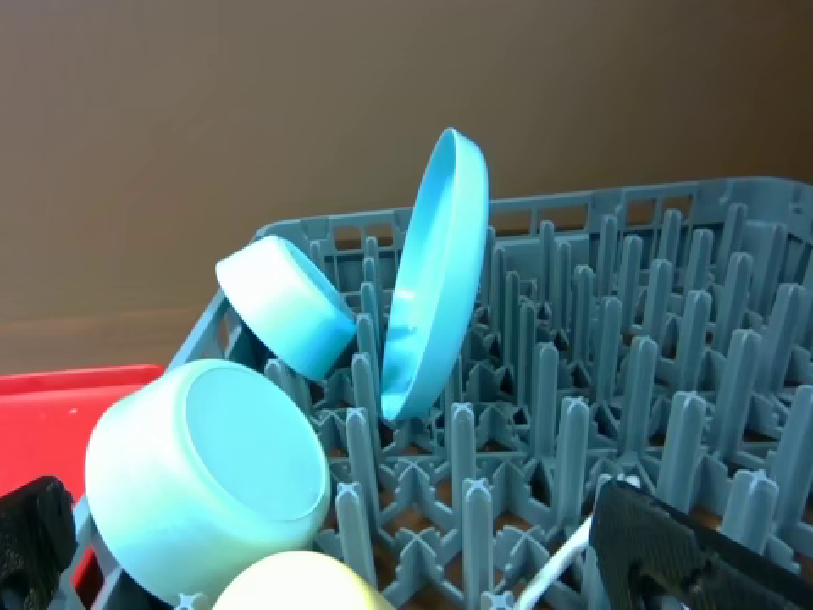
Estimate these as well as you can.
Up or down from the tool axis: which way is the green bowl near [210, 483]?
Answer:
Down
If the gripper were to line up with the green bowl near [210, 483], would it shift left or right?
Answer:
Left
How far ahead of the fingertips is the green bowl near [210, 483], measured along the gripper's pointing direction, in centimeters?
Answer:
Approx. 9.6 cm
